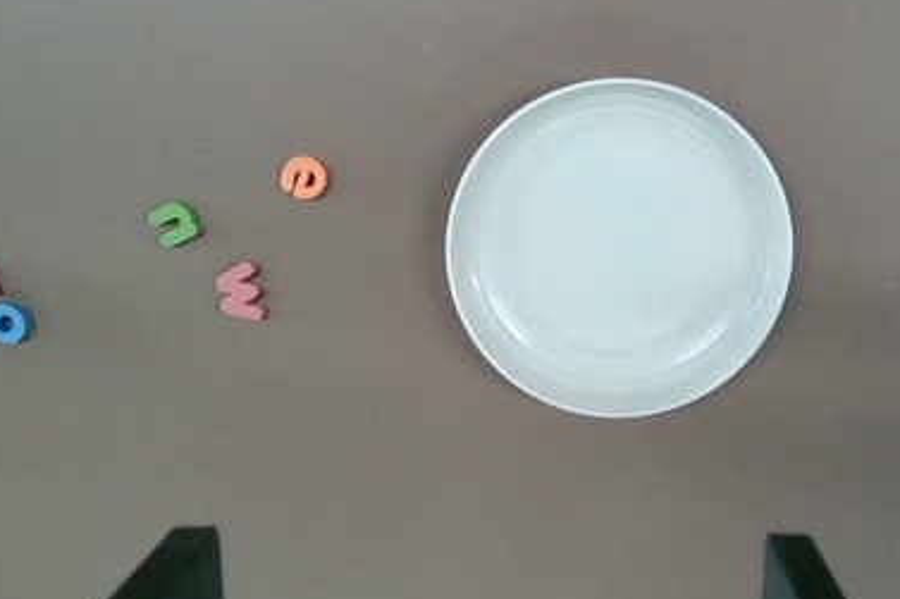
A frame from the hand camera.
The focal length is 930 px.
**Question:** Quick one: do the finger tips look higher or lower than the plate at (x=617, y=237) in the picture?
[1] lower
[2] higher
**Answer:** 1

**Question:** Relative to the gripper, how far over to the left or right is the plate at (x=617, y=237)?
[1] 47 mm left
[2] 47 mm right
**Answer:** 2

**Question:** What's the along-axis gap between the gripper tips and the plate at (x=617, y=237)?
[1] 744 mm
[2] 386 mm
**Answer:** 2

